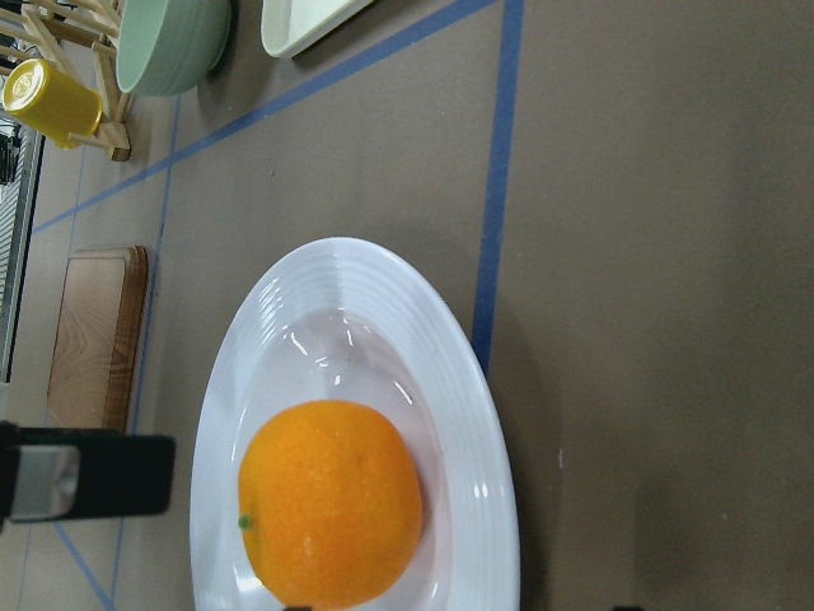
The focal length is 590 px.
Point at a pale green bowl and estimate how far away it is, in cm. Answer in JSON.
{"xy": [171, 38], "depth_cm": 41.1}
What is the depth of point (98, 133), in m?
0.65
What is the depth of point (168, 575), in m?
0.42
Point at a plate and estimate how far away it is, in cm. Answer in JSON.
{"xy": [340, 323], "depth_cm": 24.9}
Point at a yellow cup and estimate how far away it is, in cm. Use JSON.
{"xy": [41, 94], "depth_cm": 59.8}
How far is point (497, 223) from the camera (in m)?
0.22
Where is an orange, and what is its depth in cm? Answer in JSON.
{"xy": [328, 490], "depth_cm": 18.7}
